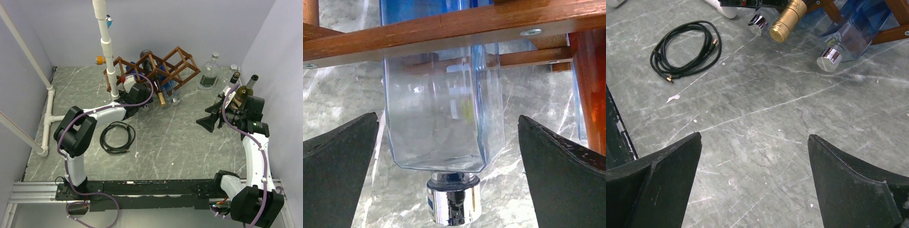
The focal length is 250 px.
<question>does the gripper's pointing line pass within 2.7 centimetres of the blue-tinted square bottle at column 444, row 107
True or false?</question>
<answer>True</answer>
